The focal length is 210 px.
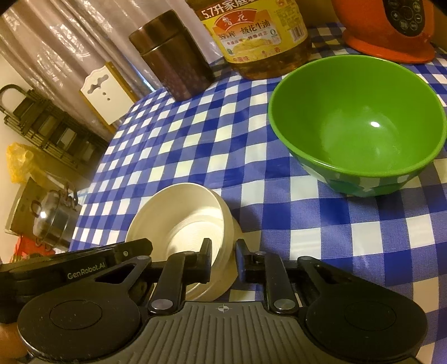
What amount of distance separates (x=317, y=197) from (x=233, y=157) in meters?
0.12

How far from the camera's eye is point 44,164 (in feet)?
4.36

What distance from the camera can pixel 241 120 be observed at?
288 mm

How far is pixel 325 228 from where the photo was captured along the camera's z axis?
16.2cm

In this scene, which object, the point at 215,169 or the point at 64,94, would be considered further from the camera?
the point at 64,94

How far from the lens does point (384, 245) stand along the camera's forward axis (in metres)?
0.13

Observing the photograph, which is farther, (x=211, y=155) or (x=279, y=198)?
(x=211, y=155)

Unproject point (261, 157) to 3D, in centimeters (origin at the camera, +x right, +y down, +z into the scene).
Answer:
(4.4, -4.1, 23.5)

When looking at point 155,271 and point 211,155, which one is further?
point 211,155

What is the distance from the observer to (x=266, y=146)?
0.24 meters

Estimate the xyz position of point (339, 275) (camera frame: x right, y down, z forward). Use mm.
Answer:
(47, 33, 71)

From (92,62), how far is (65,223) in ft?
4.01

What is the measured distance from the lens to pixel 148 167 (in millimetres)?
338

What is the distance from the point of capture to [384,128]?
155mm

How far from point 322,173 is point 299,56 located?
269 millimetres

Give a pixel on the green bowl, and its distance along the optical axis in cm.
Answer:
[358, 123], 17.5 cm

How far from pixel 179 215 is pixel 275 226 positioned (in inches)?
3.61

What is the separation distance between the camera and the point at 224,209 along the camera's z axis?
0.493 ft
